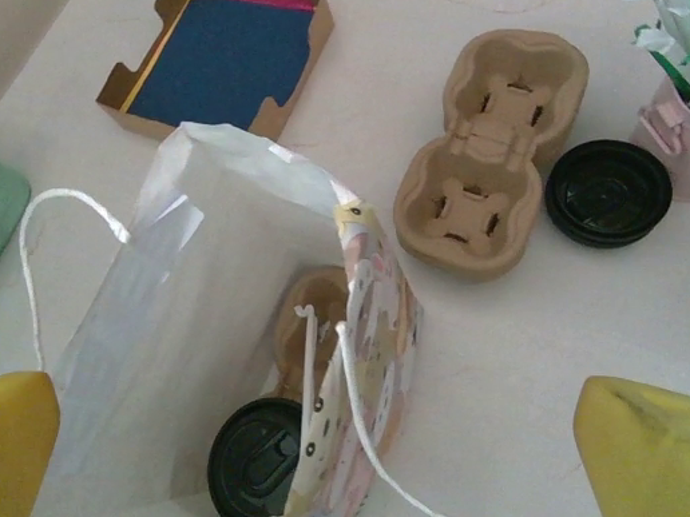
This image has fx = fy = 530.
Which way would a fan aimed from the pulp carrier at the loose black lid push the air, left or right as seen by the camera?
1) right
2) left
1
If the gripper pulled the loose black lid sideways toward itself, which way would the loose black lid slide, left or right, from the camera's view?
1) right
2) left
2
